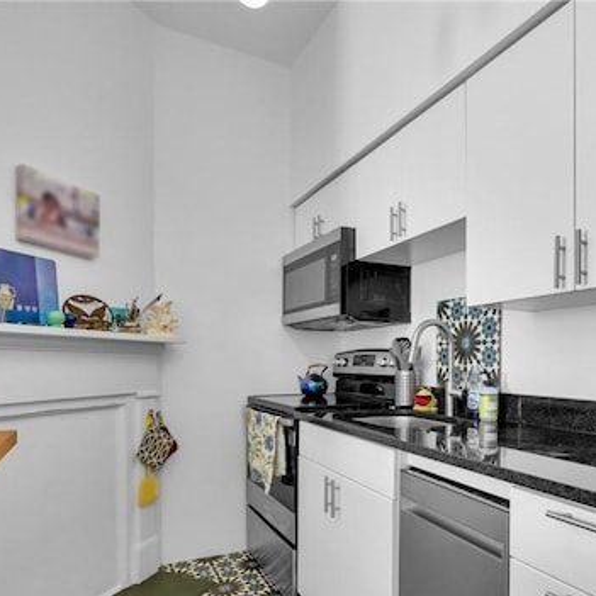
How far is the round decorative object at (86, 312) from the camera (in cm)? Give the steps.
Edge pixels: (62, 312), (111, 312)
True span ≈ 22.6 cm
Span in the image = 111 - 62 = 49 px
Focal length ≈ 470 px
Depth = focal length * true span / span in the image = 470 * 22.6 / 49 = 216.8 cm
